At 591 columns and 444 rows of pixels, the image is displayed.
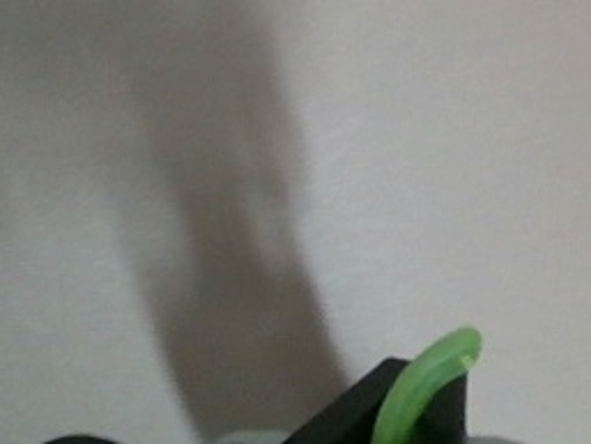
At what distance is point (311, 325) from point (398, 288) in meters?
0.023

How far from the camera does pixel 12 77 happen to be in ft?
0.620

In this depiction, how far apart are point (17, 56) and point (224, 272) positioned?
65mm

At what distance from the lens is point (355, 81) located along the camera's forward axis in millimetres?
205

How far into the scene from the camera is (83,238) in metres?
0.204

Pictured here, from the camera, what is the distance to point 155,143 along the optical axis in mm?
200

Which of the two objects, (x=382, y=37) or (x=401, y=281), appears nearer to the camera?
(x=382, y=37)

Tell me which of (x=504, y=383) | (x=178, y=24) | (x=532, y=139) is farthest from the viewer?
(x=504, y=383)

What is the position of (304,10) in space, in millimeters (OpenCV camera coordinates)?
(2, -47, 196)

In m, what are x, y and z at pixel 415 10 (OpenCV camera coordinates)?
(0.027, -0.049, 0.202)

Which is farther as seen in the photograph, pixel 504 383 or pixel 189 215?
pixel 504 383

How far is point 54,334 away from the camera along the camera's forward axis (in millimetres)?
210

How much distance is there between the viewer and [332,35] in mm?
200

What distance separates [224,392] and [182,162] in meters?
0.058

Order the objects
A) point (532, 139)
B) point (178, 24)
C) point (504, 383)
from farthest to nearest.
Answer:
point (504, 383) → point (532, 139) → point (178, 24)

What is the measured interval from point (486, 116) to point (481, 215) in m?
0.026

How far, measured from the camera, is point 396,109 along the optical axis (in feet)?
0.687

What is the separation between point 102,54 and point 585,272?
13.7cm

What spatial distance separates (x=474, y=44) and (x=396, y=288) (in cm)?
6.4

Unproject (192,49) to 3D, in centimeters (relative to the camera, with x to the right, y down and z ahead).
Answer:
(-2.2, -3.7, 19.4)

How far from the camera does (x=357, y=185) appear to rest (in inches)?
8.44

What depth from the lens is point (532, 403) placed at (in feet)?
0.821
